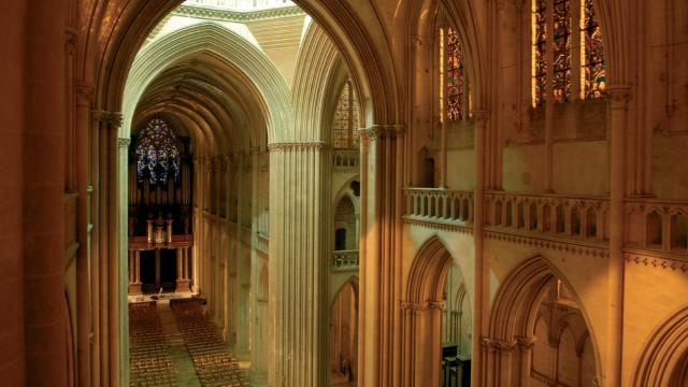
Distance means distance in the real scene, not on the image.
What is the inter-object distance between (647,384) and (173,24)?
14.2 meters

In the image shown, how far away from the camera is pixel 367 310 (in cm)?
1227

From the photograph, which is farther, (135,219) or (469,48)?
(135,219)

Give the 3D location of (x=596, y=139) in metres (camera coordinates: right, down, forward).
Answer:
(3.17, -0.68, 7.40)

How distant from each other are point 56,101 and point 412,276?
8660mm

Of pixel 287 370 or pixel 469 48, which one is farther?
pixel 287 370

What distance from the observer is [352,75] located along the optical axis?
12312 millimetres

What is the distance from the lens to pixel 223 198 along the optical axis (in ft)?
92.6

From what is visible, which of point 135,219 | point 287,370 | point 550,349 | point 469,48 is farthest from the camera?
point 135,219

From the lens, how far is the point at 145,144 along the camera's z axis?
35031mm

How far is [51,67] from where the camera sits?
11.5ft

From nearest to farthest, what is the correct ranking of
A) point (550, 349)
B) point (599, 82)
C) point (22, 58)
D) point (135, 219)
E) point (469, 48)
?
point (22, 58), point (599, 82), point (469, 48), point (550, 349), point (135, 219)

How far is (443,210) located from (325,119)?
739 centimetres

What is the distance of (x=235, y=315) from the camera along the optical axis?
1000 inches

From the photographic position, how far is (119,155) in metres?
16.4

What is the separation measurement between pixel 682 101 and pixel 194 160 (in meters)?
32.2

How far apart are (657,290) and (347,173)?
12.2 m

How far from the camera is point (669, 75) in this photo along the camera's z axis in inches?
252

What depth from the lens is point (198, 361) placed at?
22.3m

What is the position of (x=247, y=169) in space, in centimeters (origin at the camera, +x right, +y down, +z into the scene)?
(-391, -98, 2389)

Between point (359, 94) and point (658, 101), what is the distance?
6.73 meters

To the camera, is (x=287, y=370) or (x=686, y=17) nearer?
(x=686, y=17)

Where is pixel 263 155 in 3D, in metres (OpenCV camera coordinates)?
(-2.91, -1.39, 21.36)
